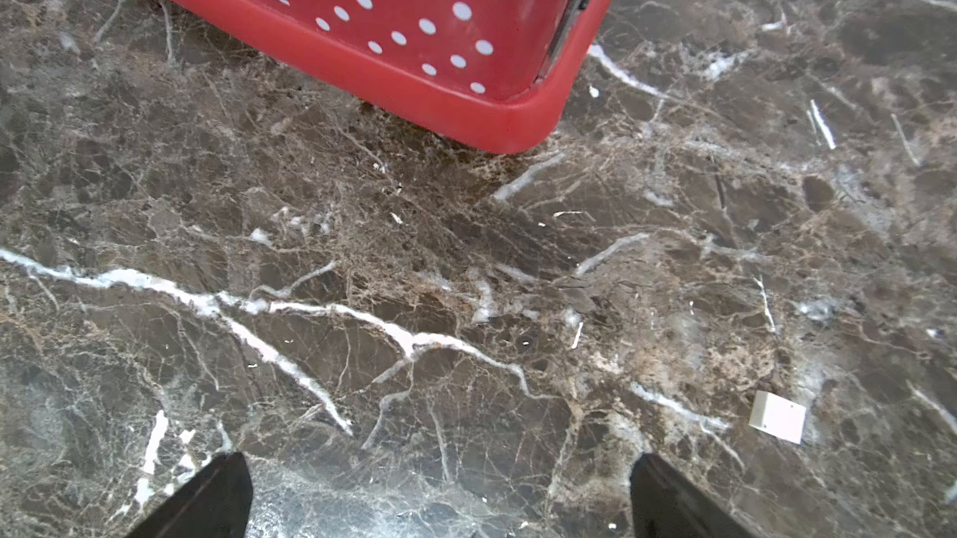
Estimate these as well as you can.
What lateral offset separates the small white block from the gripper's fingertips in cm?
Answer:
Right 15.4 centimeters.
How much more must the gripper move forward for its fingers to be level with the small white block in cm?
Answer:
About 6.3 centimeters.
